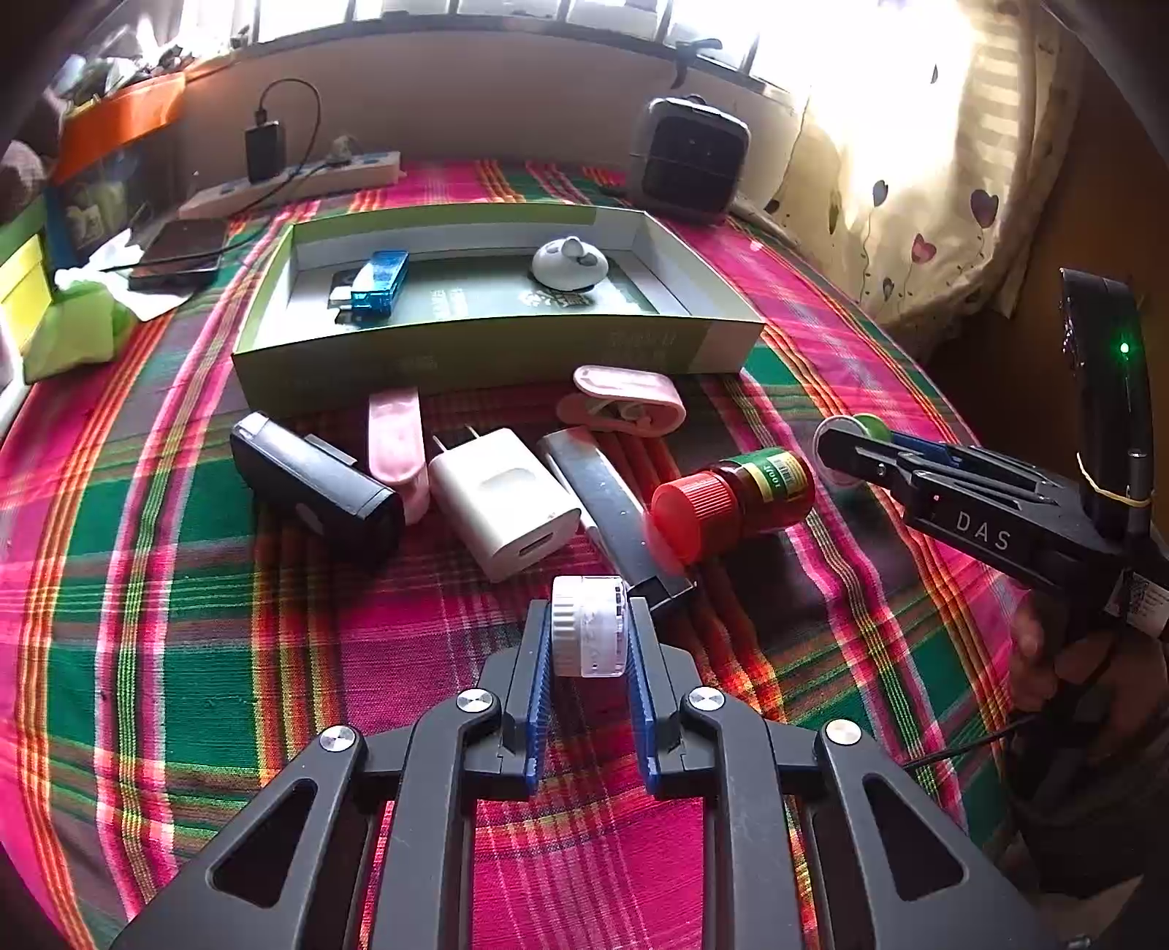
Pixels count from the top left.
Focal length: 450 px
**From the image, estimate how long the small white ribbed jar at (588, 624) really is.
[A] 26 millimeters [B] 44 millimeters**
A

**Looking at the small white ribbed jar at (588, 624), how wide is it? A rough figure will do.**
19 millimeters

**Distance of the metal bar at (610, 503) from the lens?
[A] 148 millimeters [B] 68 millimeters [C] 319 millimeters [D] 32 millimeters**
A

**Compute the depth of the blue USB stick at (378, 281) in camera coordinates.
[A] 190 millimeters [B] 620 millimeters [C] 344 millimeters**
A

**Could you tell me the width of the red-capped bottle at (730, 493)?
[A] 12 millimeters [B] 25 millimeters**
B

**Is the white round hook at (570, 264) farther from the camera than the red-capped bottle at (730, 493), or is it the other way around?
[A] the red-capped bottle [B] the white round hook**
B

